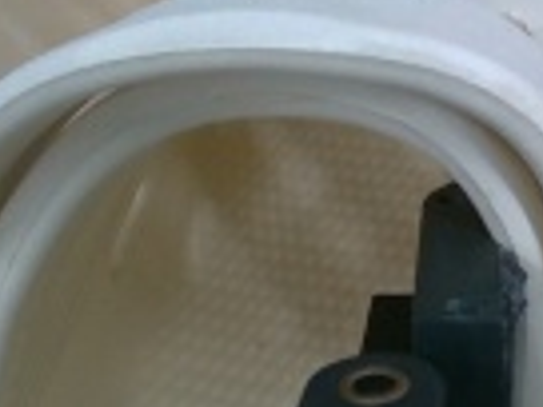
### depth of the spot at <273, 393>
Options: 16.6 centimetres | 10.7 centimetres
16.6 centimetres

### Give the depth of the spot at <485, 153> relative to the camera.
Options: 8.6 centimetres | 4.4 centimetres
8.6 centimetres

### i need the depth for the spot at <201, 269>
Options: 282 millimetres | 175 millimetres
175 millimetres

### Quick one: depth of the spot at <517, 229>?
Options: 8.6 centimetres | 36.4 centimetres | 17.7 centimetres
8.6 centimetres

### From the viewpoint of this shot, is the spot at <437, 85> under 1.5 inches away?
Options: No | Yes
No

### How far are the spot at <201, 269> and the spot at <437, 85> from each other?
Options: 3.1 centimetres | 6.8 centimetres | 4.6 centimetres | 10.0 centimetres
10.0 centimetres

